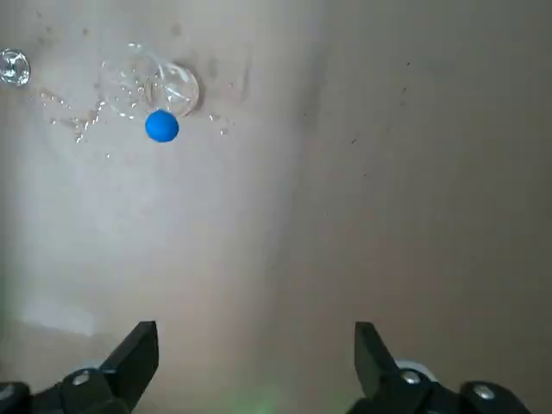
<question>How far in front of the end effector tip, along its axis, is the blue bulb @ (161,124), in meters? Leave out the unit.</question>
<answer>0.205</answer>
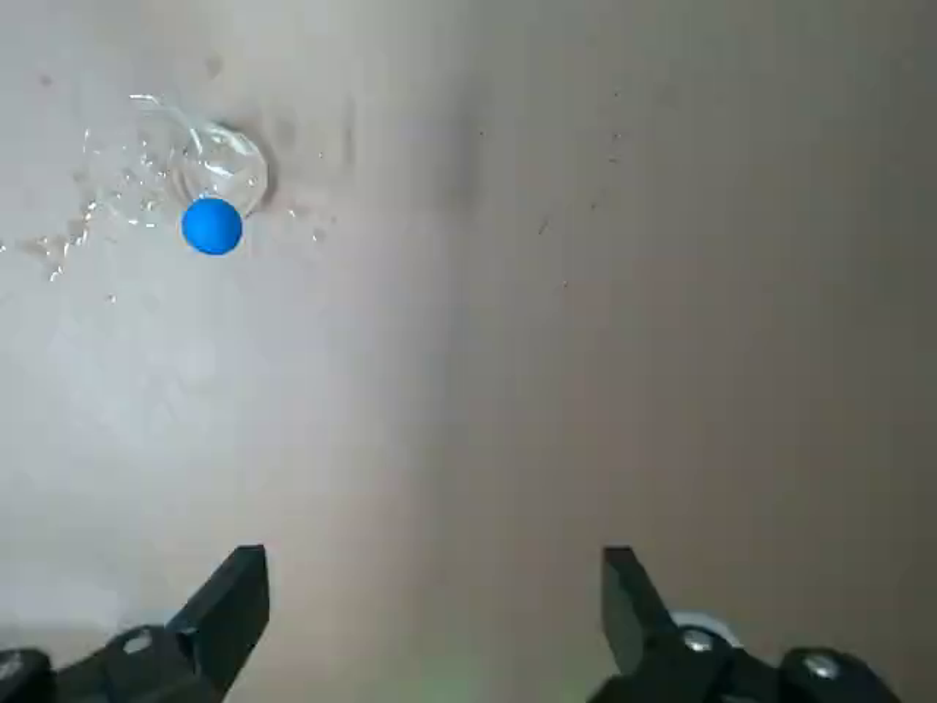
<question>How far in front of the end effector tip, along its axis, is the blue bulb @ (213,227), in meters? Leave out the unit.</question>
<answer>0.190</answer>
